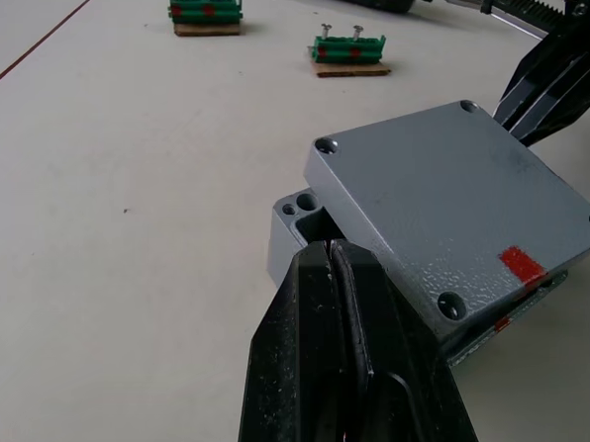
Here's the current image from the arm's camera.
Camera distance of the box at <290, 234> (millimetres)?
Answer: Somewhere near 116 mm.
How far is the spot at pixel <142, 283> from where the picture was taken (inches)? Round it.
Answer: Close to 6 in.
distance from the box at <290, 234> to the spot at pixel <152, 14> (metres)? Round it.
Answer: Estimated: 0.22 m.
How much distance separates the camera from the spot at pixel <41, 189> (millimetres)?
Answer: Around 164 mm.
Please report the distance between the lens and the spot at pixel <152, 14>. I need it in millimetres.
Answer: I'd estimate 257 mm.
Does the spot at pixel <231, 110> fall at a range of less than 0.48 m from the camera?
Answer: yes
